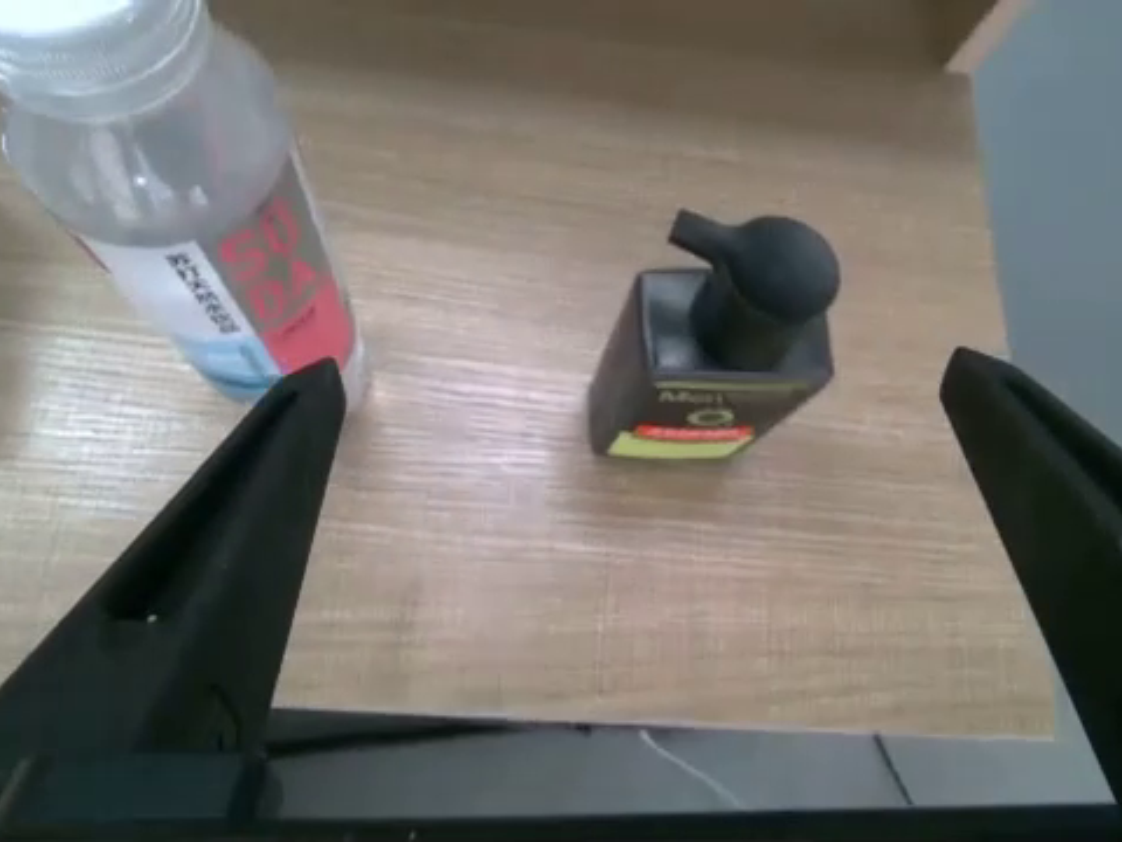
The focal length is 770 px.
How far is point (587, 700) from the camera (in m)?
0.296
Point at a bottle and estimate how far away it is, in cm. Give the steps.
Location: (148, 141)
Endpoints: (76, 235), (290, 136)
Size in the image = sqrt((290 - 76)^2 + (235 - 136)^2) = 236 px
Real size: about 5.0 cm
Distance = focal length * real size / size in the image = 770 * 5.0 / 236 = 16.3 cm
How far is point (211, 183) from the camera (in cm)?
16.4
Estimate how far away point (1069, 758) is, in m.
1.022
